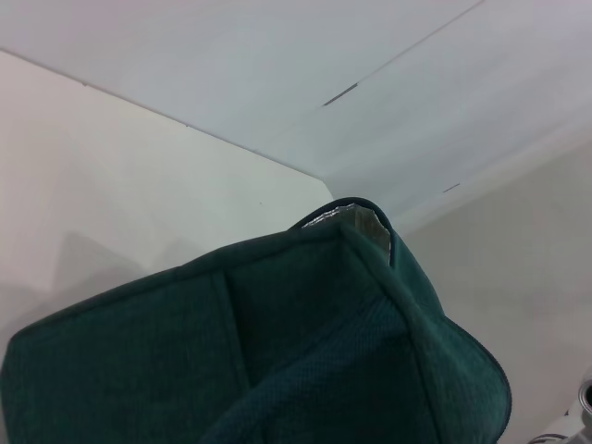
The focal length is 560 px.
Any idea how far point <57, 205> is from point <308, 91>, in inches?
12.0 in
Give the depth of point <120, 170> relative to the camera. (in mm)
420 mm
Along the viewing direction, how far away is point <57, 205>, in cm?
34.6 cm
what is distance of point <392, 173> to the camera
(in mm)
964 mm
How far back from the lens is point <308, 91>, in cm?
57.4 cm
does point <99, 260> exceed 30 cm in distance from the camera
Yes
